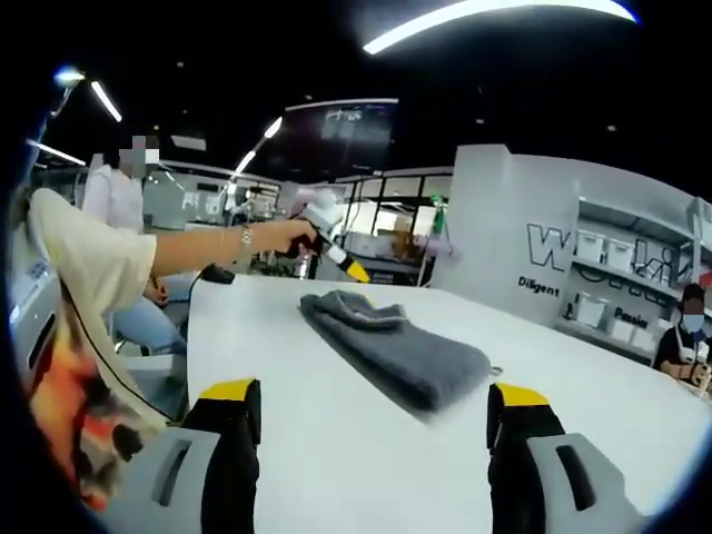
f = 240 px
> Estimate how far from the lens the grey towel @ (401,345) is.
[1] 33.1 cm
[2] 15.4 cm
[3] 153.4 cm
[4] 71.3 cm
[1]
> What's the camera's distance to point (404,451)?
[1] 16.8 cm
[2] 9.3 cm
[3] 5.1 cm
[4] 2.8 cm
[1]
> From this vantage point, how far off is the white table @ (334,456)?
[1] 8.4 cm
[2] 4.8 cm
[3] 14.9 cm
[3]
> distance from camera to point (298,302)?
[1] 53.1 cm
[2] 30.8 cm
[1]
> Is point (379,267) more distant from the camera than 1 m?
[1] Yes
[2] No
[1]
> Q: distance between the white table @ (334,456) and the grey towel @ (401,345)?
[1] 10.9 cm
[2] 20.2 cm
[2]
